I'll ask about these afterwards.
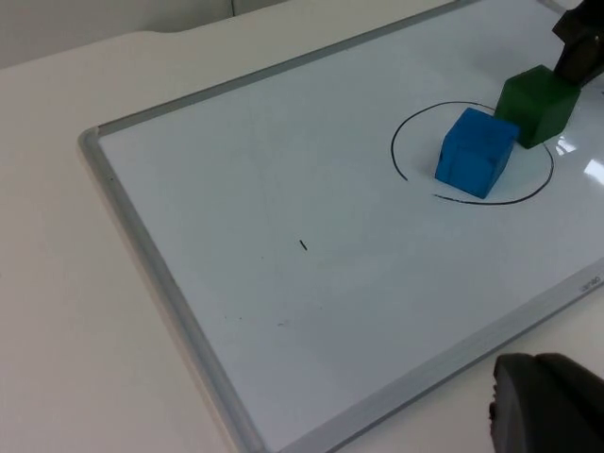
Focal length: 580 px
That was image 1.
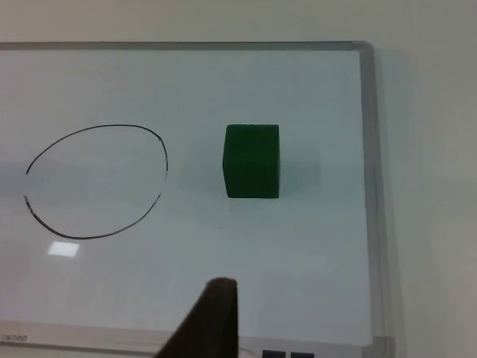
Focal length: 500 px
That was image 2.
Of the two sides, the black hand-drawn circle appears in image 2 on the left.
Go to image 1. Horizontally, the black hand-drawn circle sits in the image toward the right.
